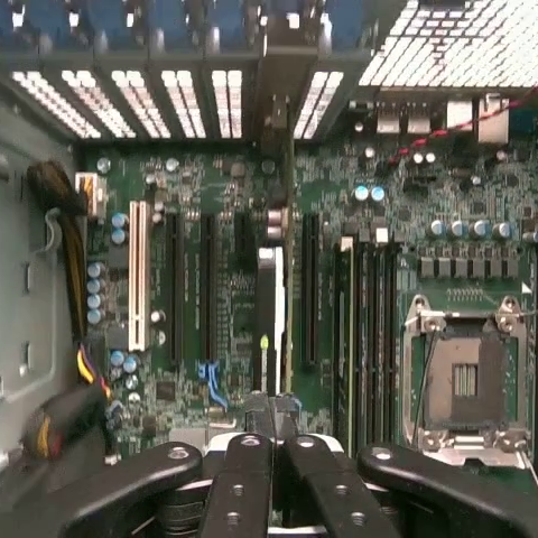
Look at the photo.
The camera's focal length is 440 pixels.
The direction from the motherboard at 224,181 to the gpu in the image: down or up?
down
So in this shot, is the motherboard at 224,181 right or left of the bare CPU socket?
left
Tell me the move, in the camera's own directions (left/right, up/down, forward/back), that brings the bare CPU socket at 464,382 to where the gpu at 270,315 is. Measure in inches. Round it.
5 to the left, 2 up, 3 back
Does the bare CPU socket measure more than 4 in in width?
No.
